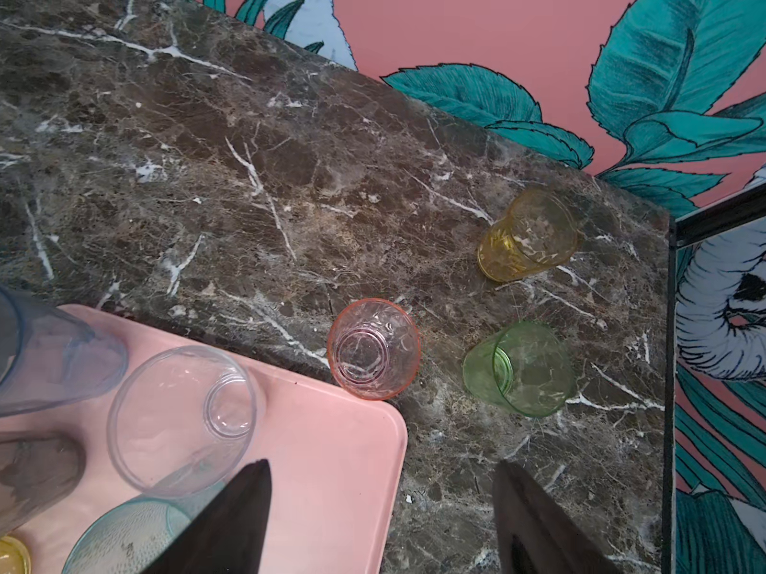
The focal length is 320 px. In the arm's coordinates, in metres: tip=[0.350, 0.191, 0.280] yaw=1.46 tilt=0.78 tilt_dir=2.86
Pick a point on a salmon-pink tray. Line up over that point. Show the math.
Salmon-pink tray: pixel (331, 439)
Where the gripper would land: (334, 424)
Offset right in the picture ≈ -0.003 m
Offset up in the picture ≈ -0.014 m
Picture right, in the arm's axes = (cos(yaw), sin(yaw)) = (cos(1.46), sin(1.46)) = (0.111, 0.994)
Picture up, in the arm's axes = (-sin(yaw), cos(yaw)) = (-0.994, 0.111)
Move = offset right * picture right + offset up * picture up = -0.003 * (0.111, 0.994) + (-0.014) * (-0.994, 0.111) = (0.014, -0.005) m
Target = tip + move = (0.350, 0.191) + (0.014, -0.005) = (0.364, 0.186) m
Length of the move = sqrt(0.014^2 + (-0.005)^2) = 0.015 m
Lined up to begin with (within 0.02 m)? 0.015 < 0.02, so yes
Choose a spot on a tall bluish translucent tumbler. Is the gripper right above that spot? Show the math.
Tall bluish translucent tumbler: pixel (15, 357)
Where the gripper would land: (334, 424)
Offset right in the picture ≈ -0.193 m
Offset up in the picture ≈ 0.045 m
Picture right, in the arm's axes = (cos(yaw), sin(yaw)) = (cos(1.46), sin(1.46)) = (0.111, 0.994)
Picture up, in the arm's axes = (-sin(yaw), cos(yaw)) = (-0.994, 0.111)
Move = offset right * picture right + offset up * picture up = -0.193 * (0.111, 0.994) + 0.045 * (-0.994, 0.111) = (-0.066, -0.187) m
Target = tip + move = (0.350, 0.191) + (-0.066, -0.187) = (0.284, 0.004) m
Length of the move = sqrt((-0.066)^2 + (-0.187)^2) = 0.198 m
Lined up (within 0.02 m)? 0.198 >= 0.02, so no
